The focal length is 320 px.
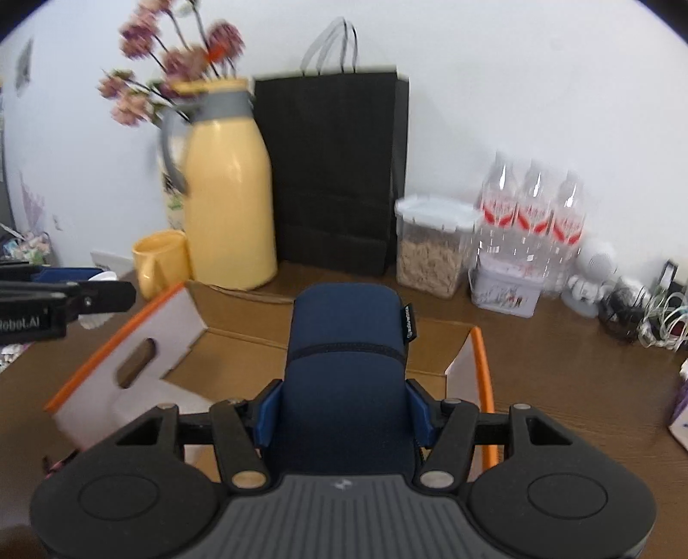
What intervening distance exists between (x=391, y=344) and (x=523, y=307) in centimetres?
38.8

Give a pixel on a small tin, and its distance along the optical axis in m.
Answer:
(505,287), 0.420 m

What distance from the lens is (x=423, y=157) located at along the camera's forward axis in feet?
1.611

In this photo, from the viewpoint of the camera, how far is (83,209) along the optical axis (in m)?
0.912

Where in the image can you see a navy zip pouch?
[348, 369]

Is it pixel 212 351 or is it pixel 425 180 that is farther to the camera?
pixel 425 180

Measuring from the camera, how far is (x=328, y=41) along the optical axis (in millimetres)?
421

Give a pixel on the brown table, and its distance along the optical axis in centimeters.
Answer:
(579,357), 35.1 centimeters

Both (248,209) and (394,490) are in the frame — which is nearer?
(394,490)

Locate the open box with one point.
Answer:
[241, 344]

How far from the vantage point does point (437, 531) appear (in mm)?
41

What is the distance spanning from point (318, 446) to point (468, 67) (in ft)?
1.840

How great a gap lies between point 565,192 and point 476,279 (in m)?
0.223

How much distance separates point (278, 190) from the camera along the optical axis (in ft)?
1.654

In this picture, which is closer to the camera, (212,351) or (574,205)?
(212,351)

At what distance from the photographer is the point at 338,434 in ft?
0.355

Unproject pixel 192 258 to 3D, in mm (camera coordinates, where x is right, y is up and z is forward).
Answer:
(-231, 80, 444)

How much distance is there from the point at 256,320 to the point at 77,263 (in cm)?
142.7

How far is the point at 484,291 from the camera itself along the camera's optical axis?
435 mm

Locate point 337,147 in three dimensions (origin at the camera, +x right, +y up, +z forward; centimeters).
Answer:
(-0.9, 24.3, 43.1)

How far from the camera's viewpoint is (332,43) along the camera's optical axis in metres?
0.420
